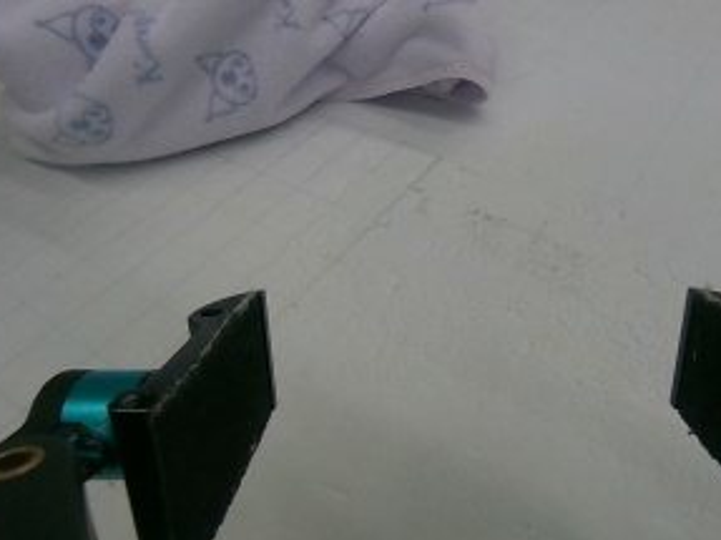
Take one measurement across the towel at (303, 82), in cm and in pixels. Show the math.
Physical span ~ 19.2 cm
Endpoints: (3, 82), (488, 82)
Span in the image = 488 - 3 = 485 px
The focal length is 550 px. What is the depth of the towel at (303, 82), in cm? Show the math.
Depth = focal length * physical span / span in the image = 550 * 19.2 / 485 = 21.8 cm
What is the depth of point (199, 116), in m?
0.226
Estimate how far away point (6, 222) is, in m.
0.210
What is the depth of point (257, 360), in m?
0.094
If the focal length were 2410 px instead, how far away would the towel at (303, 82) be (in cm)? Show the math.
Depth = focal length * physical span / span in the image = 2410 * 19.2 / 485 = 95.4 cm
